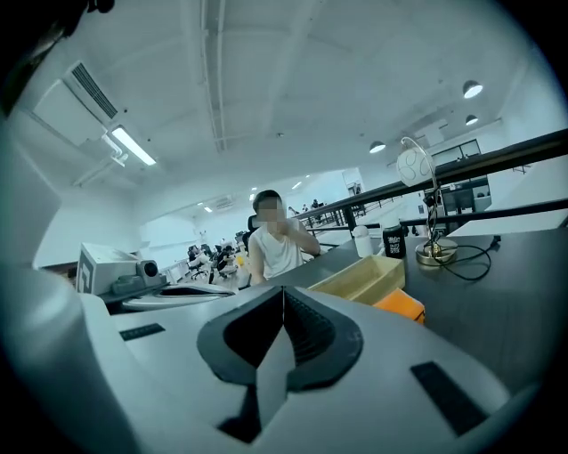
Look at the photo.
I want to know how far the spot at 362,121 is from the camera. 305.7 cm
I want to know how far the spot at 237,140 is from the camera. 295.9 cm
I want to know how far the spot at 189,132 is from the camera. 210.5 cm
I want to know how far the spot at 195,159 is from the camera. 292.6 cm
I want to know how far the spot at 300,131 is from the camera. 339.5 cm
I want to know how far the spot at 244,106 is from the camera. 208.6 cm
